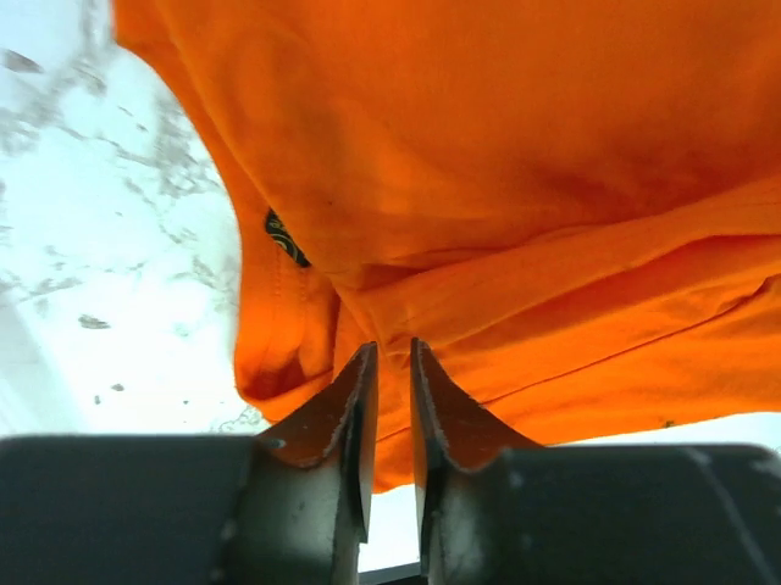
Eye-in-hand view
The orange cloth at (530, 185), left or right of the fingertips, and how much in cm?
Right: 4.6 centimetres.
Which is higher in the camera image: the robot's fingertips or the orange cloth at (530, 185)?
The orange cloth at (530, 185).
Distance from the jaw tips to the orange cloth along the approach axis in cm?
4.8 centimetres.
